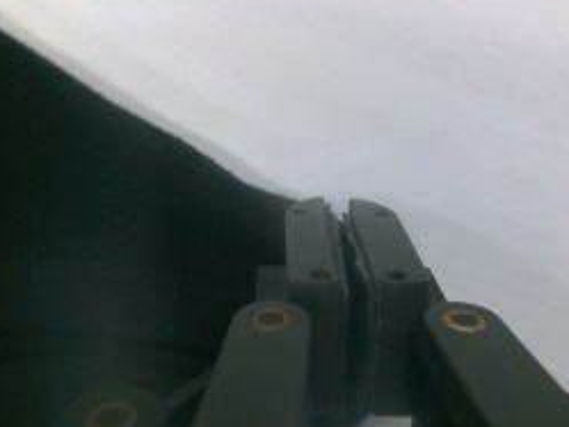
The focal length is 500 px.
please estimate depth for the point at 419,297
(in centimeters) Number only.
7.7

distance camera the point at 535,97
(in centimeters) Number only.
13.5

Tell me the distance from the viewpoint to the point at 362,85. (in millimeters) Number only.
141

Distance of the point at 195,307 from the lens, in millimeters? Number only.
124

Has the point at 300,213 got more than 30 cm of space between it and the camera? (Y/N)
N

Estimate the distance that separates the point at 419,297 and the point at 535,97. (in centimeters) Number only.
8.9

